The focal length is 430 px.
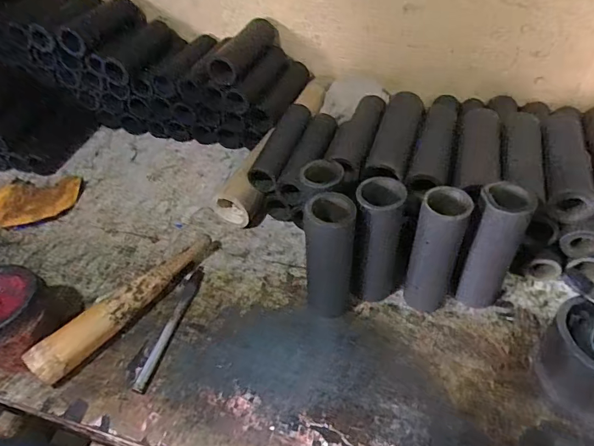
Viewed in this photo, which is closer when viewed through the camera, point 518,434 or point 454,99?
point 518,434

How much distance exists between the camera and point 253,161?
0.686 meters

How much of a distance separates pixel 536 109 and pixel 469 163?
34.6 cm

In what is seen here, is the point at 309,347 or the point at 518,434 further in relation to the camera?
the point at 309,347

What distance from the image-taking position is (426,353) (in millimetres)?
532

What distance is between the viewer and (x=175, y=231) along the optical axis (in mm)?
710

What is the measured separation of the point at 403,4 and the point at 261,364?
660 mm

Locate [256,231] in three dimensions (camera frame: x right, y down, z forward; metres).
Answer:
(-0.067, 0.014, 0.700)

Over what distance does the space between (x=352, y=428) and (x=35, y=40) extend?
831mm

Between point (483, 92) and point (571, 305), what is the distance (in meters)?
0.504

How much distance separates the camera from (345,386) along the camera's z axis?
0.512 m

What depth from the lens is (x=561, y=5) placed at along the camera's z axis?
27.36 inches

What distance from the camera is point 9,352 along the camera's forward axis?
512 mm

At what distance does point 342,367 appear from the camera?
1.729 ft

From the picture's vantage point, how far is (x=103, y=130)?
3.001ft

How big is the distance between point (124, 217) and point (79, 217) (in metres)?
0.081

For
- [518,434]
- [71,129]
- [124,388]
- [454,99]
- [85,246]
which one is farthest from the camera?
[71,129]

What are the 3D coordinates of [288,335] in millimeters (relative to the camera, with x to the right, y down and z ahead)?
(-11, 149, 567)

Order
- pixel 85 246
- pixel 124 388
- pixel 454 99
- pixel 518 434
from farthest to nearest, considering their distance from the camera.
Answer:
1. pixel 454 99
2. pixel 85 246
3. pixel 124 388
4. pixel 518 434

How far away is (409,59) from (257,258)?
490 millimetres

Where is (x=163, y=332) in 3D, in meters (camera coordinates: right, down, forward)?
(-0.175, 0.144, 0.561)

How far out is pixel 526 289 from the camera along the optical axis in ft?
1.928

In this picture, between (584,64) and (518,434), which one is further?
(584,64)
